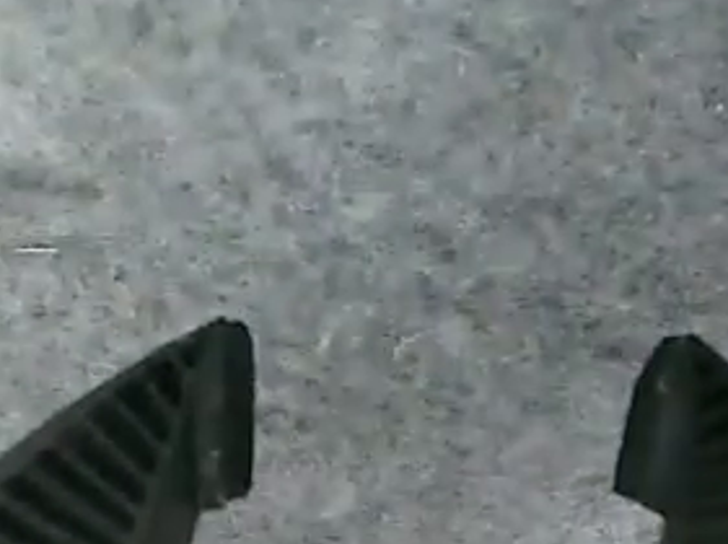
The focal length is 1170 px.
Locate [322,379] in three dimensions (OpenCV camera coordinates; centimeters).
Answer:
(-0.7, 1.9, 20.7)

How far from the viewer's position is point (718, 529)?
101mm

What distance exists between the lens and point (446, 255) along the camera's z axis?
0.190 m

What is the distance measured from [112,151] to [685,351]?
9.5 cm

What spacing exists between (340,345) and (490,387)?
0.027 m

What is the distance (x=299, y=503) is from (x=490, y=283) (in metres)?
0.063

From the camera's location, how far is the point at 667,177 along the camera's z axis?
0.179 metres

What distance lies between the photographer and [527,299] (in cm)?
19.4

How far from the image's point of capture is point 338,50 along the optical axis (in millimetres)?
169

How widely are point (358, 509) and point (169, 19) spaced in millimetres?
103

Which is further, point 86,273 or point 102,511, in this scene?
point 86,273

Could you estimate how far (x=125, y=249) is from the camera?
0.193 meters

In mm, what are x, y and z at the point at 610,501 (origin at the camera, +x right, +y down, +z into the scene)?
(44, 41, 220)

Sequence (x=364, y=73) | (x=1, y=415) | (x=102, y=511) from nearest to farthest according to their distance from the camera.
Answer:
(x=102, y=511) < (x=364, y=73) < (x=1, y=415)

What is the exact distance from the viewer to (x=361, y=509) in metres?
0.226

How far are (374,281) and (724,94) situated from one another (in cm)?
6.1

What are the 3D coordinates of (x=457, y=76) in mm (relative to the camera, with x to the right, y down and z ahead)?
(14, -28, 170)

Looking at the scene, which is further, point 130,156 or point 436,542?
point 436,542

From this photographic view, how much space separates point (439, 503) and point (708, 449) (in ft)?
0.382

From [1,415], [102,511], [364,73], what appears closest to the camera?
[102,511]

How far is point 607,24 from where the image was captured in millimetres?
164

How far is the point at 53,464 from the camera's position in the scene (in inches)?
4.16

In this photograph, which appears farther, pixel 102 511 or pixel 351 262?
pixel 351 262
